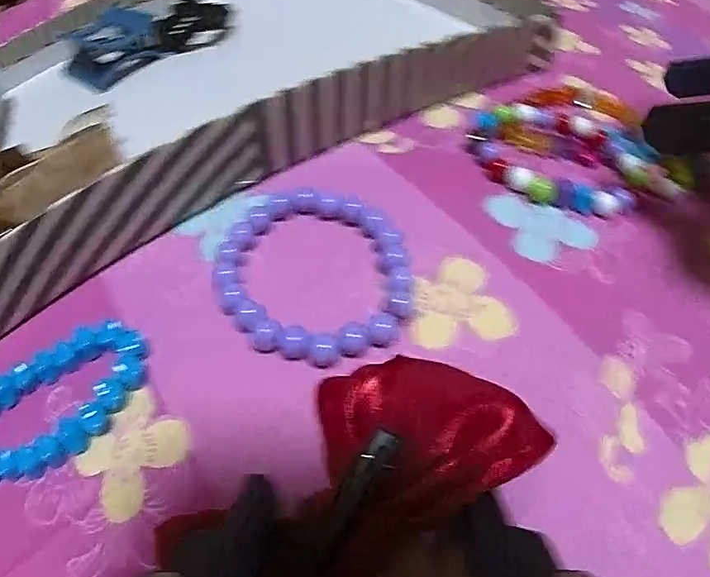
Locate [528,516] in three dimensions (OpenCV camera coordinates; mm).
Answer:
(46, 59, 119)

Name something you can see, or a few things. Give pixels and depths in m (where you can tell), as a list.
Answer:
- purple bead bracelet (312, 277)
- red satin pouch (434, 431): 0.115 m
- blue bead bracelet (54, 410)

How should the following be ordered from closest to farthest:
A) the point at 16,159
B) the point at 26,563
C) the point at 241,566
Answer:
the point at 241,566 < the point at 26,563 < the point at 16,159

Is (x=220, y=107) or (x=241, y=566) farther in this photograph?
(x=220, y=107)

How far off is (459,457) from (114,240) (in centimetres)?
13.6

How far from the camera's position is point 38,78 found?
0.28 m

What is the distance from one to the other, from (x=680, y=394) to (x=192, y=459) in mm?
152

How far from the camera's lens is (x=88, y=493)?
4.88 inches

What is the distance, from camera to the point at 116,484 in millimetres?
126

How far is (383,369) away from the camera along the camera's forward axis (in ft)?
0.44

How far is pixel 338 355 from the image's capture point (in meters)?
0.15

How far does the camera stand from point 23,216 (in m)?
0.17

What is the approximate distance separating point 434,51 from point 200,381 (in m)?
0.16

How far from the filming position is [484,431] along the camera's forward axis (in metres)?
0.11

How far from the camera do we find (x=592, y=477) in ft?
0.41

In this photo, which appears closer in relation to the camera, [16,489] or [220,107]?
[16,489]

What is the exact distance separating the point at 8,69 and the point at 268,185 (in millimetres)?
241

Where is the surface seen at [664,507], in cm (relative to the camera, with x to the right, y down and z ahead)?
(9.0, 6.0, 11.6)
